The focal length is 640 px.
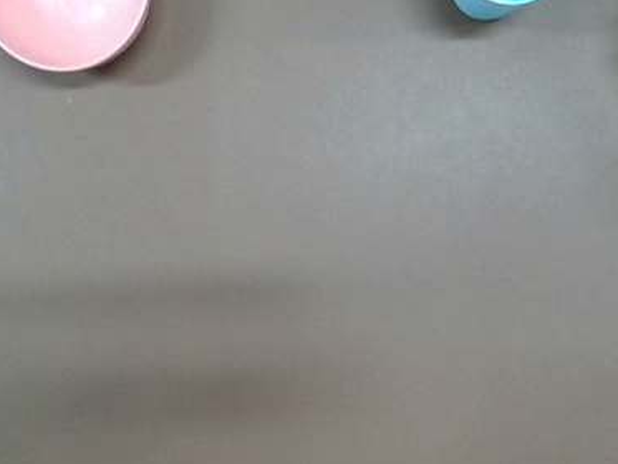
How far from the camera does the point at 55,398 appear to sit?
0.550 m

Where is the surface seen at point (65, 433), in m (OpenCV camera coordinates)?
(-0.214, 0.177, 0.551)

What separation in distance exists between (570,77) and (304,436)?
37.1 cm

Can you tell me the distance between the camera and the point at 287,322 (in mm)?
539

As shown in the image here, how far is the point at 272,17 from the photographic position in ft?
1.737

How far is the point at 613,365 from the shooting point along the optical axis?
0.533m

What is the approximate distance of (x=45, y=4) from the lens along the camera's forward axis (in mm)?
522

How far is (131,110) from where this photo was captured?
1.762 ft

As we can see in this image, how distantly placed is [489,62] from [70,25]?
0.335 meters

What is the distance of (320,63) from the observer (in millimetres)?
530

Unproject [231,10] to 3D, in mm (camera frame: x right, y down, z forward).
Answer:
(-62, -176, 530)

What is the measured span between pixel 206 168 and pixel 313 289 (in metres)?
0.134

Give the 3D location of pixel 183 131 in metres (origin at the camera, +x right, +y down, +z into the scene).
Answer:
(-0.103, -0.081, 0.536)

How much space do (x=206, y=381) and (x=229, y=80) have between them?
9.93 inches

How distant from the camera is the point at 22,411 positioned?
1.812ft

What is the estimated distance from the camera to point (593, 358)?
0.534m

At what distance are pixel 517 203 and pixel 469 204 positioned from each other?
0.130ft

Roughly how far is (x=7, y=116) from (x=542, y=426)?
0.523 m
